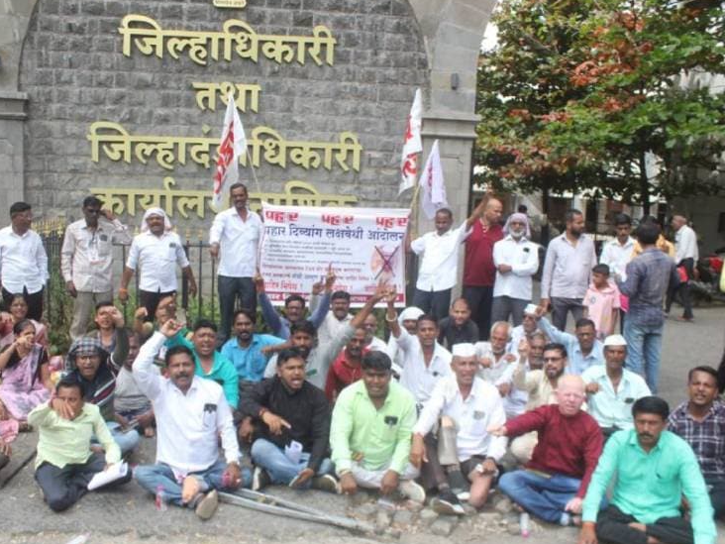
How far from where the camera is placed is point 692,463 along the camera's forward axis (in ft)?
13.7

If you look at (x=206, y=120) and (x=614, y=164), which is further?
(x=614, y=164)

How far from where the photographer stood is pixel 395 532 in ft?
14.2

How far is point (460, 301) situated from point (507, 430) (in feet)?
4.68

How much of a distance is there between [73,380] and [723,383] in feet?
14.4

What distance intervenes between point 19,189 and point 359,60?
3.61 meters

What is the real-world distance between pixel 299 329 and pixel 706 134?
5.94 m

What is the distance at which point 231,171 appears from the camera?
22.0 ft

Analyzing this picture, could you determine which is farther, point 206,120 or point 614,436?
point 206,120

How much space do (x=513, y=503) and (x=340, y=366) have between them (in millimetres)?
1375

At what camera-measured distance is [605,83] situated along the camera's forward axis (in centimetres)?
1067

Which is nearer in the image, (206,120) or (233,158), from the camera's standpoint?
(233,158)

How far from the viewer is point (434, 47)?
345 inches

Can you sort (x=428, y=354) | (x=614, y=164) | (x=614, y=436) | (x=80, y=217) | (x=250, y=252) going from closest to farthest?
(x=614, y=436), (x=428, y=354), (x=250, y=252), (x=80, y=217), (x=614, y=164)

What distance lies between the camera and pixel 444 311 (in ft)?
21.7

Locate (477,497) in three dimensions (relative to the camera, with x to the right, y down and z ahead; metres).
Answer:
(0.61, 1.20, 4.60)

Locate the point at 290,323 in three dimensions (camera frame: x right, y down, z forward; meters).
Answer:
(-0.49, 0.35, 5.88)

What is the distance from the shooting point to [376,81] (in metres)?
8.77

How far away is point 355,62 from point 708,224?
21.7ft

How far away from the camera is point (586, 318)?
19.6 ft

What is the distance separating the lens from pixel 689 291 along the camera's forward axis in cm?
973

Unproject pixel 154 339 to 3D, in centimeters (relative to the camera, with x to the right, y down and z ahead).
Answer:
(-111, 36, 451)

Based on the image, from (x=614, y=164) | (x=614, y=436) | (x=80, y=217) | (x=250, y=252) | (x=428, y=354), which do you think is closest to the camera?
(x=614, y=436)
